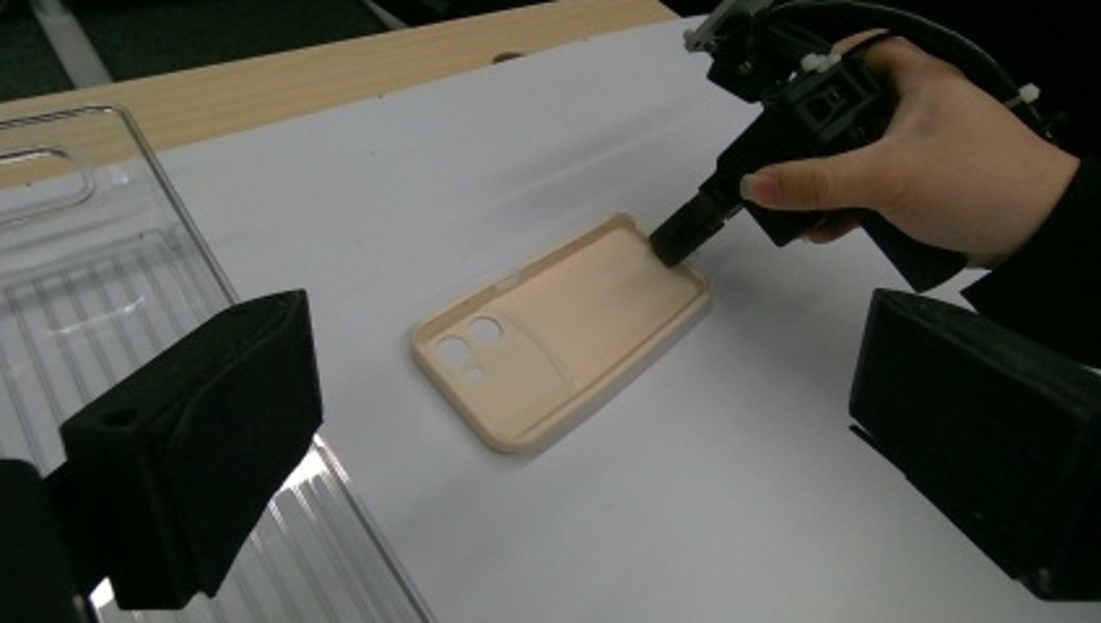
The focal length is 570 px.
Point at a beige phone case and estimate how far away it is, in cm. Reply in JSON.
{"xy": [533, 349], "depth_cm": 29.5}
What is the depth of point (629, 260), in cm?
34.9
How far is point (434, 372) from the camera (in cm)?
26.9
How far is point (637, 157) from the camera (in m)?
0.41
